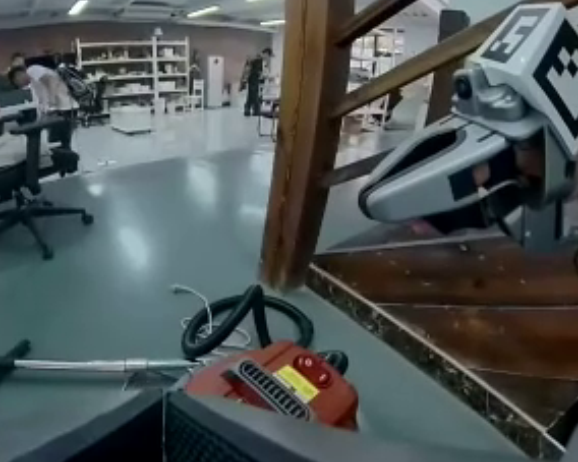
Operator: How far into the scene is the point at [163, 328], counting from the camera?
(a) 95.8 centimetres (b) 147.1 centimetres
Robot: a
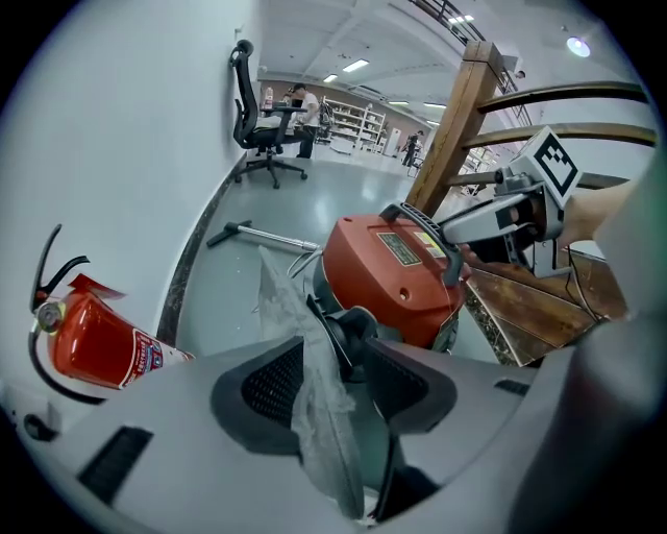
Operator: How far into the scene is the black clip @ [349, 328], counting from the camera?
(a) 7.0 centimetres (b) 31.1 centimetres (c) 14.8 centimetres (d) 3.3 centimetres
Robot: c
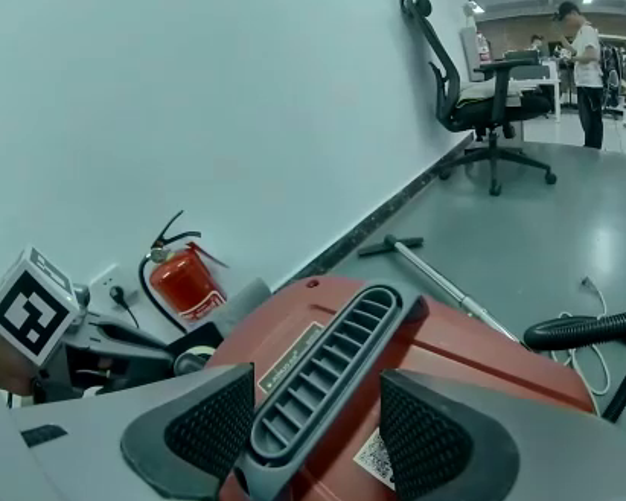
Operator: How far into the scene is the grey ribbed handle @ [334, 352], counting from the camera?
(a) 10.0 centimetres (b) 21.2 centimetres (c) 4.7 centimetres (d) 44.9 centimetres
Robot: a
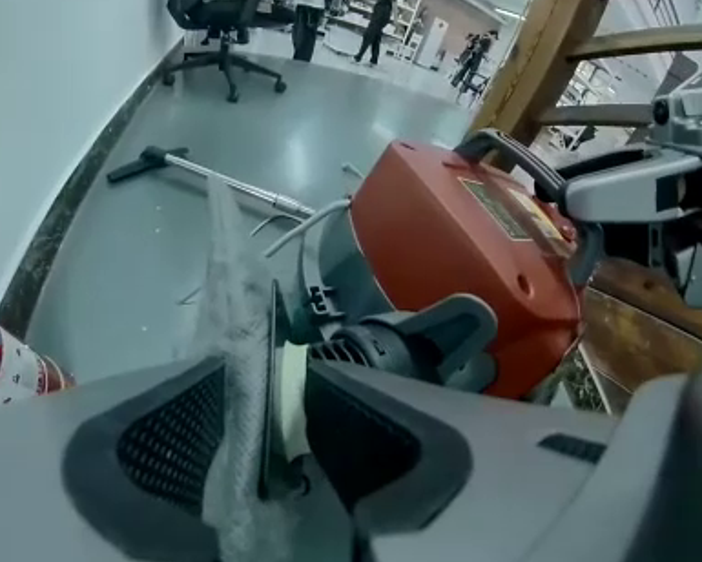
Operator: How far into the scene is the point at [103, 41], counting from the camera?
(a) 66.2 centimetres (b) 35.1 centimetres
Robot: b
